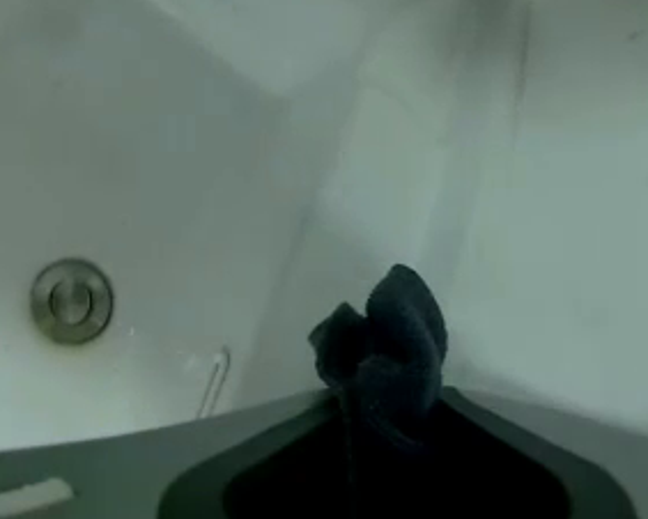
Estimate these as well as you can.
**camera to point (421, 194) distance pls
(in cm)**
25.6 centimetres.

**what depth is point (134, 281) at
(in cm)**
27.6 centimetres.

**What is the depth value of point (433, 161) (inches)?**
10.3 inches.

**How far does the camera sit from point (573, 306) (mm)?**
156 millimetres.

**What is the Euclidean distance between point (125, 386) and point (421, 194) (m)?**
0.277 metres.

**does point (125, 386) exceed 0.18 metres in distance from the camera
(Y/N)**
Y.

